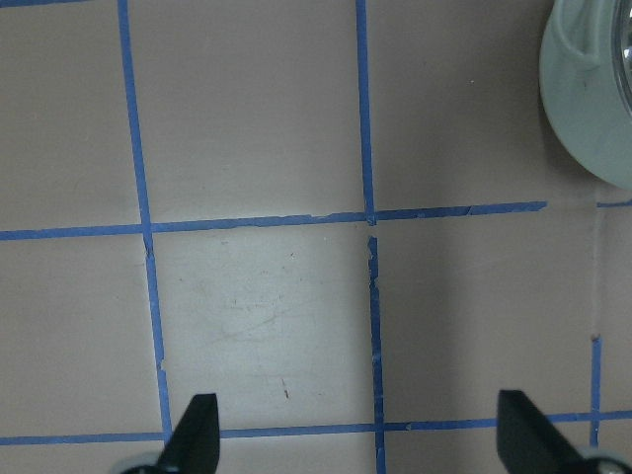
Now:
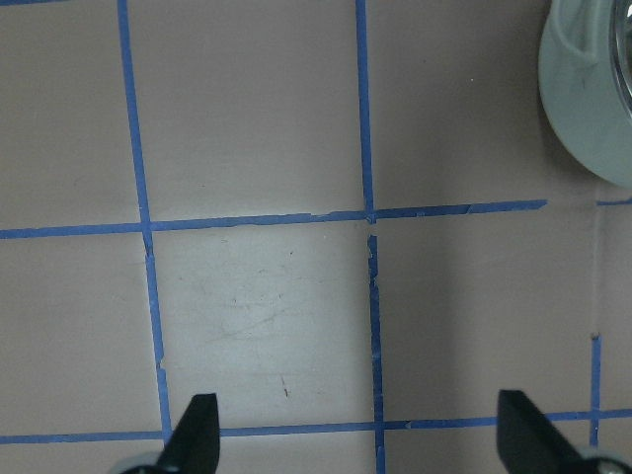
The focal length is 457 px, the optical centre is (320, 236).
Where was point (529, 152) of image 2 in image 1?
[530, 154]
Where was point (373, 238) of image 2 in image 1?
[374, 240]
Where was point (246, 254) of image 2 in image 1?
[246, 255]
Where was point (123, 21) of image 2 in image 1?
[124, 22]
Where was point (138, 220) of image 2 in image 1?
[139, 222]
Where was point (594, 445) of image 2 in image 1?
[595, 446]
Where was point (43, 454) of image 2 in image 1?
[44, 455]
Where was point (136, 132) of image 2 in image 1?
[137, 134]
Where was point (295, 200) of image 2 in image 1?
[296, 202]
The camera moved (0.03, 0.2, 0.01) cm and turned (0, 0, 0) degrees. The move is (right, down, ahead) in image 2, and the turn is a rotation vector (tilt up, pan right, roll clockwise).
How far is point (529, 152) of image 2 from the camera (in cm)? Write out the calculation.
Same point in image 1: (530, 154)
Lens distortion: small
With the camera's turn undone = (530, 154) rotated by (0, 0, 0) degrees = (530, 154)
Parallax in y = 154 - 152 = 2 px, too small to triangulate
Depth by eye ~ 47.2 cm
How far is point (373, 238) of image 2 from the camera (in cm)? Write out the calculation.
Same point in image 1: (374, 240)
Lens distortion: small
With the camera's turn undone = (374, 240) rotated by (0, 0, 0) degrees = (374, 240)
Parallax in y = 240 - 238 = 2 px, too small to triangulate
Depth by eye ~ 48.6 cm
